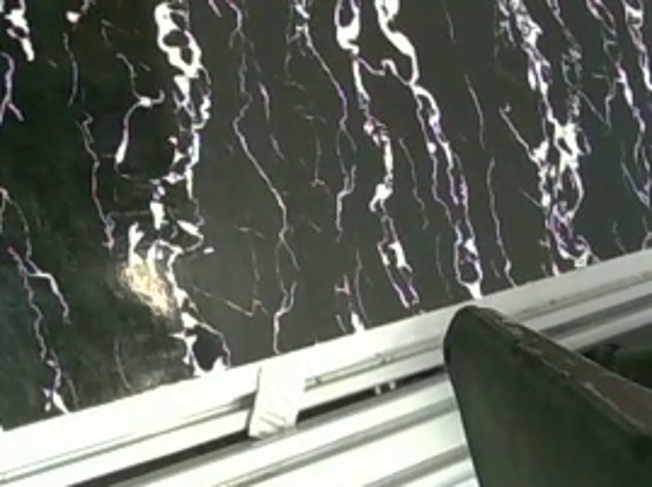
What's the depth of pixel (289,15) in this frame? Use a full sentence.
In this image, the depth of pixel (289,15) is roughly 56.7 centimetres.

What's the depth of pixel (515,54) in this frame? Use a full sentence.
In this image, the depth of pixel (515,54) is roughly 69.8 centimetres.

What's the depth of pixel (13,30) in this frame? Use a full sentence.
In this image, the depth of pixel (13,30) is roughly 44.9 centimetres.

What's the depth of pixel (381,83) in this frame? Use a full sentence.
In this image, the depth of pixel (381,83) is roughly 60.8 centimetres.

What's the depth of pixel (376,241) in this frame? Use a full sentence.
In this image, the depth of pixel (376,241) is roughly 58.4 centimetres.

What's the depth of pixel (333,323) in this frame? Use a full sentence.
In this image, the depth of pixel (333,323) is roughly 55.2 centimetres.

